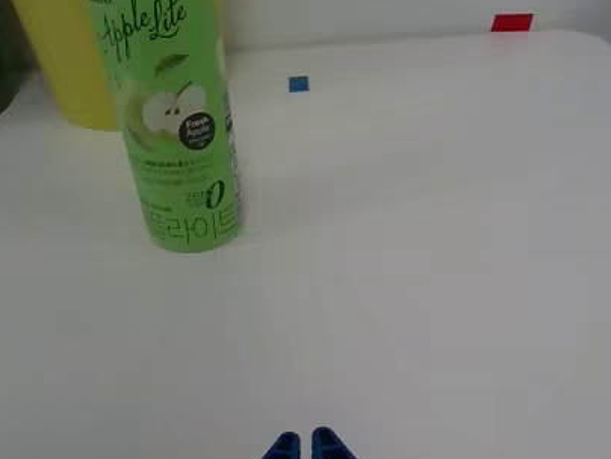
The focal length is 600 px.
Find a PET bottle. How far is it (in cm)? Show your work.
Position in the image: (167, 78)
Edge pixels: (103, 55), (220, 40)
Span in pixels = sqrt((220 - 103)^2 + (55 - 40)^2) = 118 px
Physical span ≈ 5.9 cm
Depth = focal length * physical span / span in pixels = 600 * 5.9 / 118 = 30.0 cm
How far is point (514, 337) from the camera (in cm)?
29.7
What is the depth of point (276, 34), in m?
0.646
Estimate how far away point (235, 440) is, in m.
0.258
